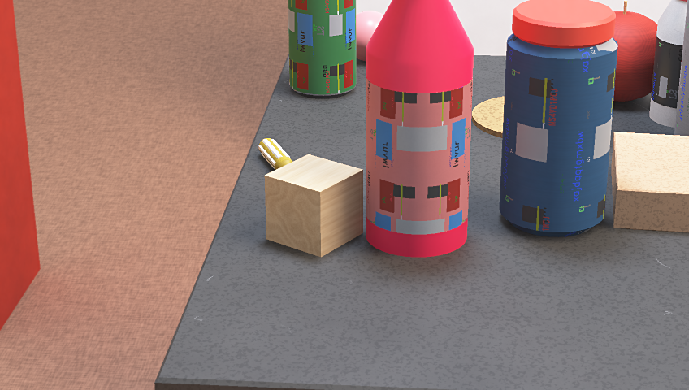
**Question:** I'm wondering whether the block @ (314, 205) is less wide than 2 cm. Write 1 for yes and 0 for no.
**Answer:** 0

**Question:** Give the depth of the block @ (314, 205) relative to the camera. In cm, please. No need to be exact.
**Answer:** 80 cm

